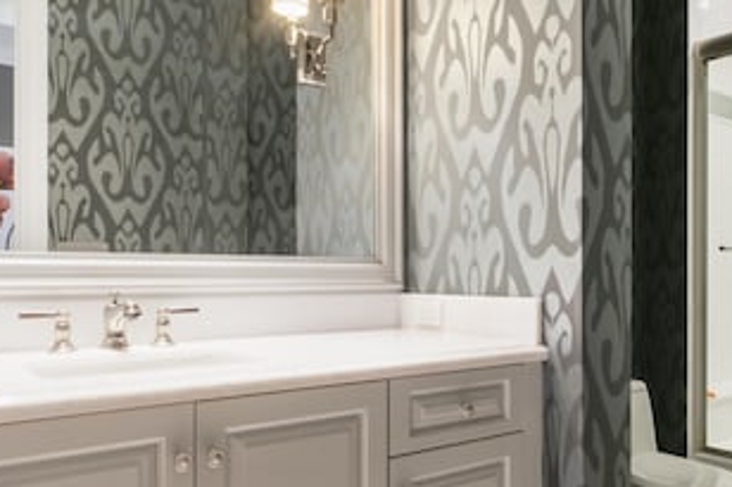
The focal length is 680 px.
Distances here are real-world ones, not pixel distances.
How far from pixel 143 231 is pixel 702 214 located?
75.8 inches

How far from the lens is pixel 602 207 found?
1452 mm

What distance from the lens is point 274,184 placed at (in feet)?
5.90

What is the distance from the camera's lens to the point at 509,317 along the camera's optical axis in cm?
156

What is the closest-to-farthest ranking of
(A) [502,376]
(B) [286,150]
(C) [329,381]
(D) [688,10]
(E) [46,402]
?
1. (E) [46,402]
2. (C) [329,381]
3. (A) [502,376]
4. (B) [286,150]
5. (D) [688,10]

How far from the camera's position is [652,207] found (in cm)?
246

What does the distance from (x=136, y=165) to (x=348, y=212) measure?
551mm

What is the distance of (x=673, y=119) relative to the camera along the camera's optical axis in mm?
2413

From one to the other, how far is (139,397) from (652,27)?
2.28m

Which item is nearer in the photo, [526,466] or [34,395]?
[34,395]

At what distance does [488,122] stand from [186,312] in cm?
84

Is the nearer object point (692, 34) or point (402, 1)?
point (402, 1)

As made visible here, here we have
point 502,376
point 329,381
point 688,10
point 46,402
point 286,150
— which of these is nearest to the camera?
point 46,402

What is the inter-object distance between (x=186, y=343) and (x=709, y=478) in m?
1.49

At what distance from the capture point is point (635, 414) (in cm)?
208

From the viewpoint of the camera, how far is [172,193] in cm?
165

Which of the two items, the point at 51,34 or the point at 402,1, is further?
the point at 402,1

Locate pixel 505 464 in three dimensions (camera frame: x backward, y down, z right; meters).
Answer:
(-1.38, 0.46, 0.29)

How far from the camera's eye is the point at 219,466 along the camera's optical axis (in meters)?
1.04

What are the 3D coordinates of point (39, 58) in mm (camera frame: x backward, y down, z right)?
(-1521, -386, -679)

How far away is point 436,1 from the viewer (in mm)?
1852

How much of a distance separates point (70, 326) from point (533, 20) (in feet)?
3.91

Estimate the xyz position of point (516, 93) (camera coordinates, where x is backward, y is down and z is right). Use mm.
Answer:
(-1586, -347, 358)
